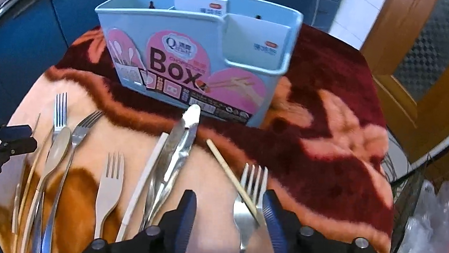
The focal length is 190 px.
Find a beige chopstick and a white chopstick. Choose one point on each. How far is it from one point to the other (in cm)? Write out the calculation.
Beige chopstick: pixel (211, 145), depth: about 16.9 cm
White chopstick: pixel (157, 150), depth: about 16.2 cm
Gap across the image: about 4.8 cm
Depth gap = 16.9 - 16.2 = 0.7 cm
Total distance = sqrt(gap across the image^2 + depth gap^2) = sqrt(4.8^2 + 0.7^2) = 4.9 cm
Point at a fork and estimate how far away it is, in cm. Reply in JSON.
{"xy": [246, 223], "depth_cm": 14.4}
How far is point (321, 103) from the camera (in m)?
0.218
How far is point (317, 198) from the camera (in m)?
0.159
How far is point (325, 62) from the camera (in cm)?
27.0
